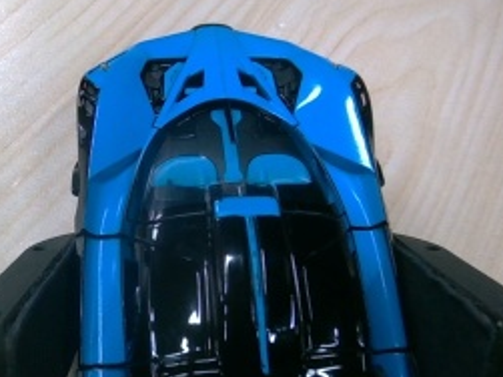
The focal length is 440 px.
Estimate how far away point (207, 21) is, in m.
0.139
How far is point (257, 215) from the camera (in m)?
0.081
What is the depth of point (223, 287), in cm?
7.7
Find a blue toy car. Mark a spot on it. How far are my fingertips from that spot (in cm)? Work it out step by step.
Where the fingertips would meet: at (225, 263), depth ≈ 11.4 cm
Blue toy car: at (249, 373), depth ≈ 7.4 cm
Ahead = object depth − fingertip depth = 7.4 − 11.4 = -4.0 cm
Right of the fingertips ≈ 0.1 cm
Down from the fingertips ≈ 1.6 cm
Straight-line distance = √(ahead² + right² + down²) = √((-4.0)² + 0.1² + 1.6²) = 4.3 cm
